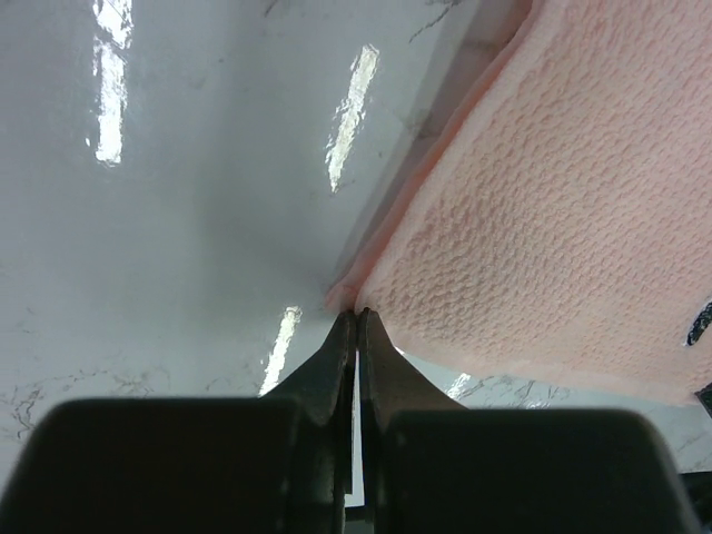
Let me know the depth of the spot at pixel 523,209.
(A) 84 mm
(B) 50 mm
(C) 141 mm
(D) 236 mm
C
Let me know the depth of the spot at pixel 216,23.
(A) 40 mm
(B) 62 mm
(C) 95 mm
C
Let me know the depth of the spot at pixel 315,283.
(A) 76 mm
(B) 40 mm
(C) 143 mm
C
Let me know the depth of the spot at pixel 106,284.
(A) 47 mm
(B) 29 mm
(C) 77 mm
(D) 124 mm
D
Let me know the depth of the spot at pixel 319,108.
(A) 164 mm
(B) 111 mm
B
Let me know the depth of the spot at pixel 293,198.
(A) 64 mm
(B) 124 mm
B
